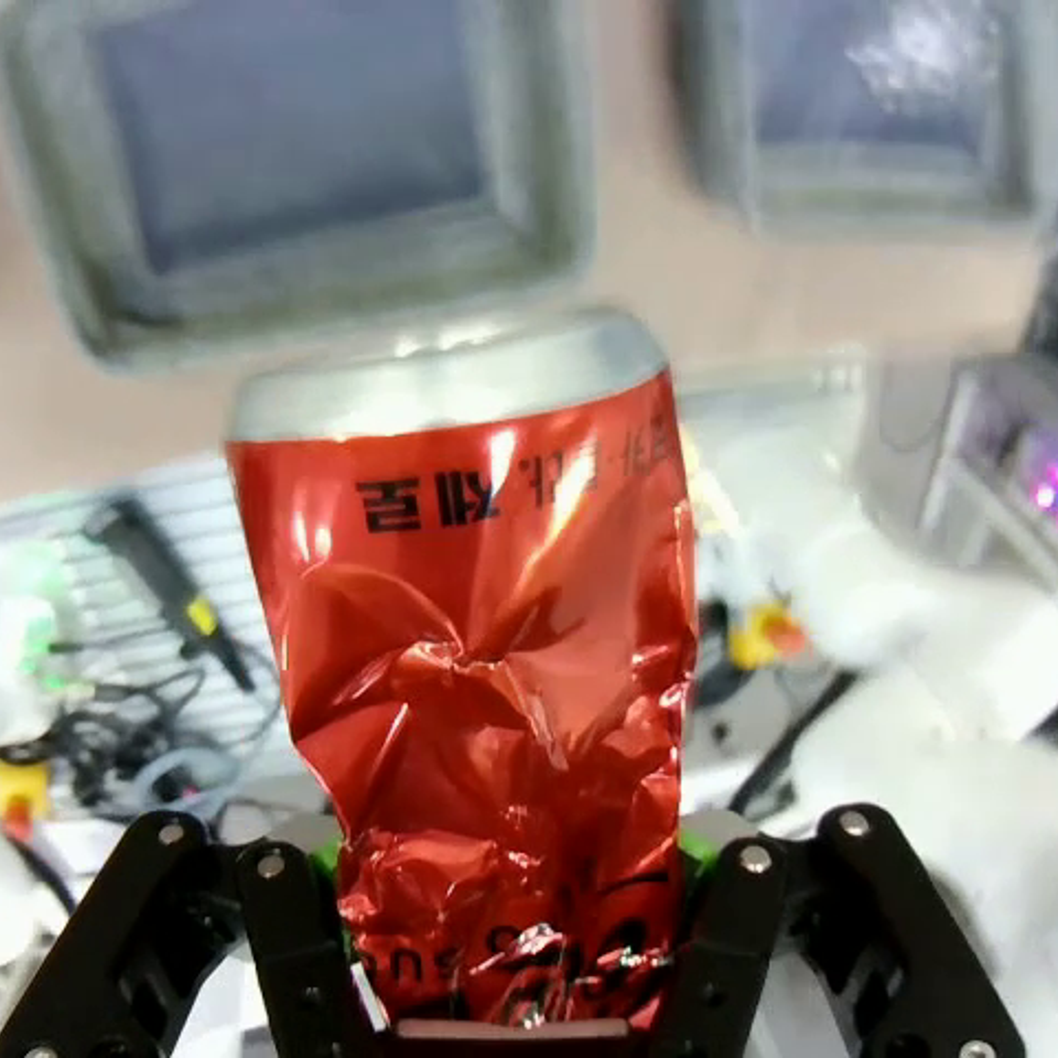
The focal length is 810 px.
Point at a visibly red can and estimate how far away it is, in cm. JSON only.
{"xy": [468, 516], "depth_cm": 8.6}
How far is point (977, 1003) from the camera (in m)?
0.07
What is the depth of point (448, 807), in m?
0.09
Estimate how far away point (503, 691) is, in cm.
9.1
